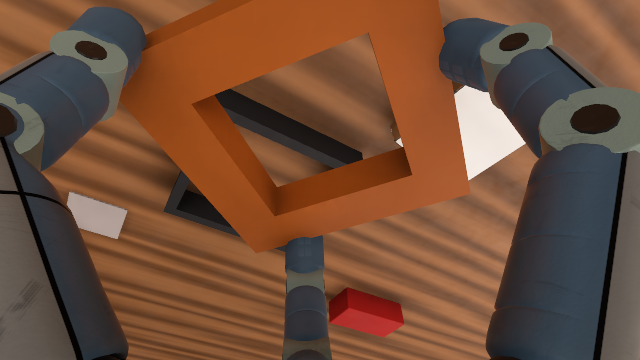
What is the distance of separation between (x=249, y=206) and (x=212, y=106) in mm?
44

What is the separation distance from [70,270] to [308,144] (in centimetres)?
32.9

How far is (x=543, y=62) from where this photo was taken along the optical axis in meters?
0.081

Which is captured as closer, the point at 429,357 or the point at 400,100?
the point at 400,100

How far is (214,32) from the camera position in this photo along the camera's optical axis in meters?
0.103

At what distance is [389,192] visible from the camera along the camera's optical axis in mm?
149

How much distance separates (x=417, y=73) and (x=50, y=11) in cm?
35.1

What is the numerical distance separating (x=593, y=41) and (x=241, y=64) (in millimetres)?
375

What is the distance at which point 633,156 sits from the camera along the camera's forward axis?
5.9 cm

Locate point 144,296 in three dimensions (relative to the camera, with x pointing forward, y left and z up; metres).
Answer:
(0.639, 0.307, -0.204)

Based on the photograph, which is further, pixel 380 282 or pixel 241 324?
pixel 241 324

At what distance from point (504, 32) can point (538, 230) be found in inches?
2.37

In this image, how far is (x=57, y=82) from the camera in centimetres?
7.6

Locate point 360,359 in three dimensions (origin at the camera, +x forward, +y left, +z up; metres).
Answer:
(0.844, -0.094, -0.415)

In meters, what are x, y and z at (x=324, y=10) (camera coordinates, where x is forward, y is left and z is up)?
(0.100, -0.001, 0.046)

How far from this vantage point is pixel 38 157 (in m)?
0.067

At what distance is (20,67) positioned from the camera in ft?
0.244

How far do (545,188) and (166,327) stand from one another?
0.795 metres

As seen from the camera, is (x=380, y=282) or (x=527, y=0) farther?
(x=380, y=282)

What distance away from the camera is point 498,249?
0.561 meters

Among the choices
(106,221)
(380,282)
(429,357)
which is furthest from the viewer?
(429,357)

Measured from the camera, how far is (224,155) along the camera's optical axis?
133 mm

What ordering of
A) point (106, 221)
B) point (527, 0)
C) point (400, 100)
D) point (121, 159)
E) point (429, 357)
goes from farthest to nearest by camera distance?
point (429, 357) > point (106, 221) > point (121, 159) > point (527, 0) > point (400, 100)
